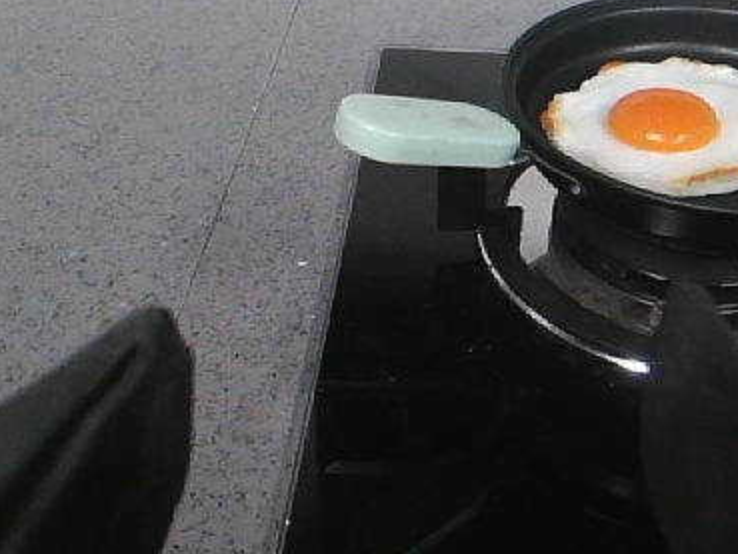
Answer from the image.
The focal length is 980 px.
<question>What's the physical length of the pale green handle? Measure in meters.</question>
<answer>0.061 m.</answer>
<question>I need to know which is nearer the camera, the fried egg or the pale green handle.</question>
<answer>The pale green handle.</answer>
